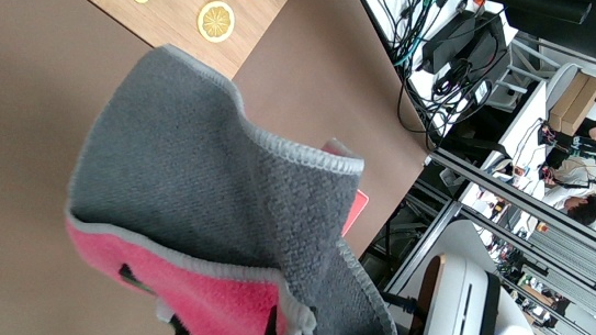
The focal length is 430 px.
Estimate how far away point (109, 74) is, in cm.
53.9
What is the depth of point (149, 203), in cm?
16.9
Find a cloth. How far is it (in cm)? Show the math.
Location: (222, 212)
Endpoints: (87, 140), (394, 327)
Apparent span = √((394 - 87)² + (327 - 140)²) = 359 px
Actual span ≈ 14.1 cm
Depth = focal length · actual span / apparent span = 430 · 14.1 / 359 = 16.9 cm
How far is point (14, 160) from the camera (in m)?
0.52
